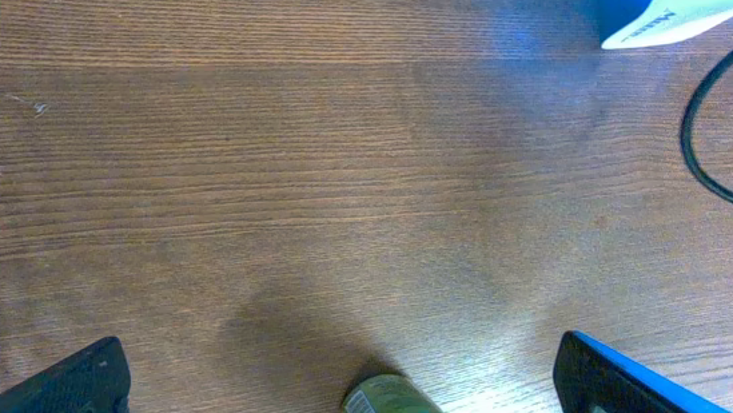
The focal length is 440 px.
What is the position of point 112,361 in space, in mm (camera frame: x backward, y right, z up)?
(-86, -53, -32)

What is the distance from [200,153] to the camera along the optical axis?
261mm

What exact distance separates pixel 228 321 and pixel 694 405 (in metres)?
0.246

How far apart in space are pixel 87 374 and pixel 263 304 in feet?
0.657

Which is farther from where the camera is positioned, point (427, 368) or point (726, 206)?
point (726, 206)

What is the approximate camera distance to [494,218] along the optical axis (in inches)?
12.54

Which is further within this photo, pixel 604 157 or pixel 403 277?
pixel 604 157

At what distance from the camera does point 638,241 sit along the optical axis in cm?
35.5

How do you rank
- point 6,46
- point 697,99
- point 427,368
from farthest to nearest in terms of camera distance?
1. point 697,99
2. point 427,368
3. point 6,46

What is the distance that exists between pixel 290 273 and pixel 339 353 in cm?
6.4

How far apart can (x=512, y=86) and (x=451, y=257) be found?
132mm

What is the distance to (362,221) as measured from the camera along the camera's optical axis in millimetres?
291

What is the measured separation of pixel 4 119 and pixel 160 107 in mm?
84

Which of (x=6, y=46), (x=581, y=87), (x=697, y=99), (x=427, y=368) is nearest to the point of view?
(x=6, y=46)

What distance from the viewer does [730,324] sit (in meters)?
0.385

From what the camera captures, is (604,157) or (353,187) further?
(604,157)

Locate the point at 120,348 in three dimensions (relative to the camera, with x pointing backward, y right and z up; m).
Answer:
(-0.088, -0.052, -0.030)

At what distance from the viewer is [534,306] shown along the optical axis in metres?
0.330

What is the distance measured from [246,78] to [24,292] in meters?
0.180

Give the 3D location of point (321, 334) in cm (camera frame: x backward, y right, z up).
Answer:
(-28.5, -3.0, -8.5)

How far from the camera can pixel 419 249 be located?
11.94 inches

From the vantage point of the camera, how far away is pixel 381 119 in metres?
0.293

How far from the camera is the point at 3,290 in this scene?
0.233 meters
